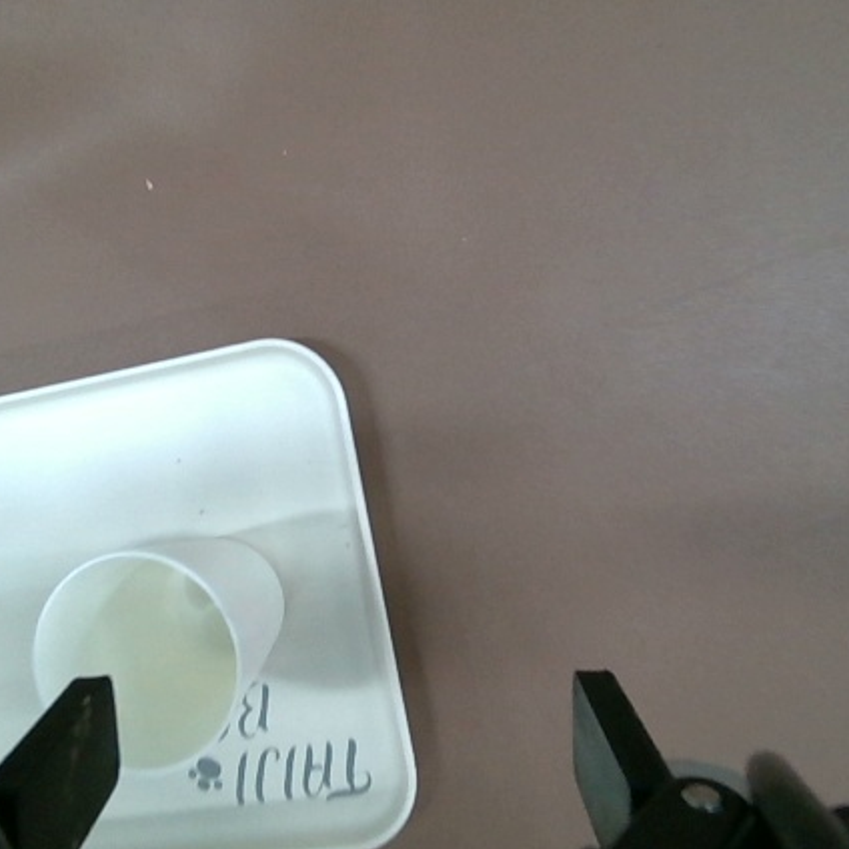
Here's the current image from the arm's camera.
Question: From where this photo was taken, how far away is the tray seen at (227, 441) in millimeters?
Answer: Roughly 343 mm.

Question: Which way and how far, horizontally and vertically, to line the fingers up with the tray in millimeters?
Answer: Left 62 mm and up 22 mm.

